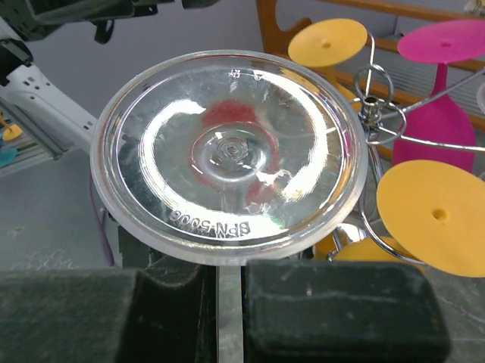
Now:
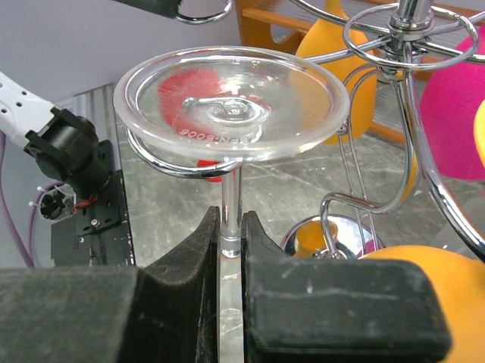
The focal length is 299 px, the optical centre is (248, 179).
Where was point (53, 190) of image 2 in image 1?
hidden
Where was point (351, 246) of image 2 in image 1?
hidden
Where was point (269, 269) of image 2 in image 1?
on the gripper
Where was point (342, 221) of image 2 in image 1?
[350, 228]
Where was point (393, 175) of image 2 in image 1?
hidden
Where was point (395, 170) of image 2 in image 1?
hidden
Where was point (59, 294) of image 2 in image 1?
on the gripper
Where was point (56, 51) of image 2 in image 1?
[118, 86]
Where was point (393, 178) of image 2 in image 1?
hidden
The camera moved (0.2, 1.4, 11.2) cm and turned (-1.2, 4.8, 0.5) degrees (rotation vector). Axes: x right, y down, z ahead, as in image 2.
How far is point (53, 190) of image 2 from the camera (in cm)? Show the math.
In image 1: hidden, so can't triangulate
Estimated depth ≈ 51.7 cm
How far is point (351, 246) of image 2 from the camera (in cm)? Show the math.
In image 1: hidden, so can't triangulate
Estimated depth ≈ 38.0 cm
